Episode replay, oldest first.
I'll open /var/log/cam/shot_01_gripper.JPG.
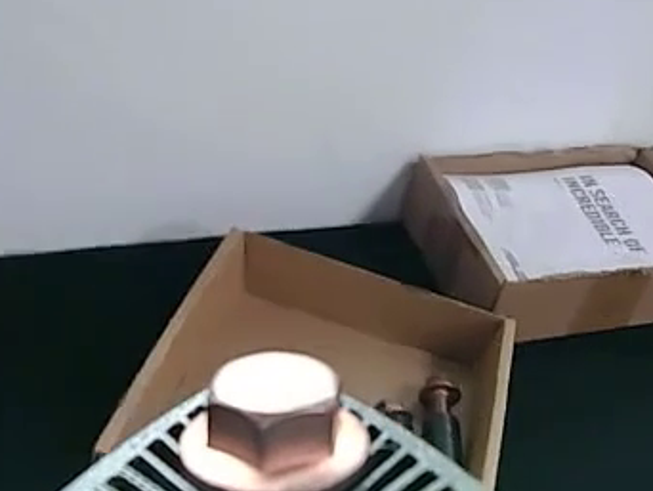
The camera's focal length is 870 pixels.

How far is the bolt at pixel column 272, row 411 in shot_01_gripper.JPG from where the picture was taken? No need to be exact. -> 4 in
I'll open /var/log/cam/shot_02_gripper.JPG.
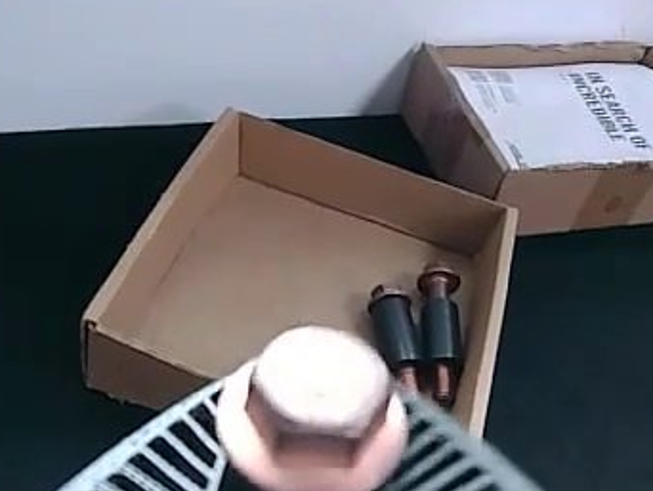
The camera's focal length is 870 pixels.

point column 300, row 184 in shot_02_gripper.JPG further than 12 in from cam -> Yes
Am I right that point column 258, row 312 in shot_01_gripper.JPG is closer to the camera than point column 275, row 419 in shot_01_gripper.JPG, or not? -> No
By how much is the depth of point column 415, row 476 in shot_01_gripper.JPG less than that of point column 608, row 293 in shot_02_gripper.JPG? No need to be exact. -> 14 in
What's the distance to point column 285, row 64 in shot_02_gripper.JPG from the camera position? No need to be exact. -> 19 in
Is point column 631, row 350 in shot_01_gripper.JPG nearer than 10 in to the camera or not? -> No
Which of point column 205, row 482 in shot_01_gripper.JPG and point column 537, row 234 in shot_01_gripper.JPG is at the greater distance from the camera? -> Point column 537, row 234 in shot_01_gripper.JPG
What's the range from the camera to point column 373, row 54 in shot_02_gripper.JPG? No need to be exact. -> 20 in
